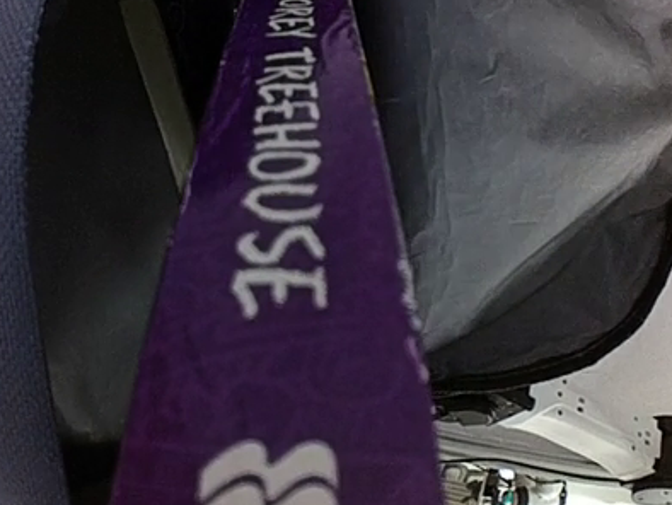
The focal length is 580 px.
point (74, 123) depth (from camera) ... 16.1 cm
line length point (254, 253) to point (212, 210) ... 0.8 cm
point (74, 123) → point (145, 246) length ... 5.8 cm
